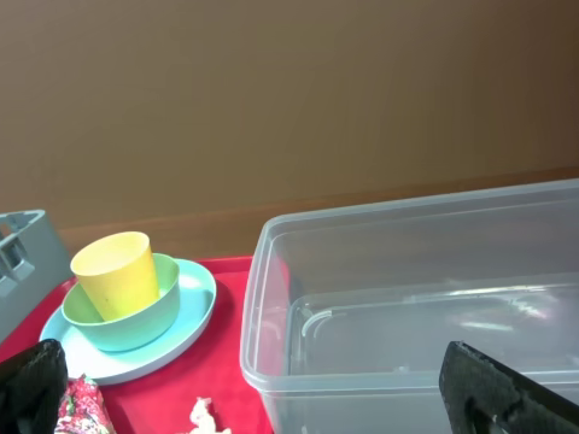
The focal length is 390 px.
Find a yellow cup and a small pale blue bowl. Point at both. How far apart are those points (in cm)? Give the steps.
Yellow cup: at (113, 267), depth ≈ 34.9 cm
Small pale blue bowl: at (124, 333), depth ≈ 35.1 cm
Offset in the image plane ≈ 6.1 cm
Depth offset = 35.1 - 34.9 = 0.2 cm
Total distance = √(offset in the image plane² + depth offset²) = √(6.1² + 0.2²) = 6.1 cm
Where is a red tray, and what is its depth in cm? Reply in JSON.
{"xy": [151, 402], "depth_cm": 31.7}
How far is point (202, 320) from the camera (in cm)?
36.5
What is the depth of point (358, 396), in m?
0.19
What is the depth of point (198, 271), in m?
0.44
